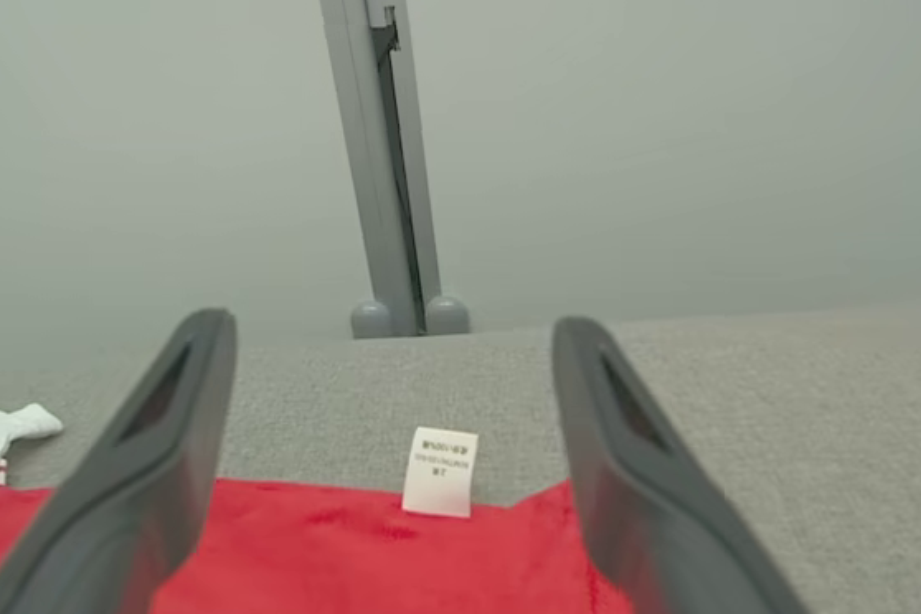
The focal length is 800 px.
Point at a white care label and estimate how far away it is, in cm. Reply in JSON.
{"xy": [441, 456], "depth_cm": 28.9}
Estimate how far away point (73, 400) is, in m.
0.426
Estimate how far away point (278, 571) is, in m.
0.276
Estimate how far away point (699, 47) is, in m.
0.594
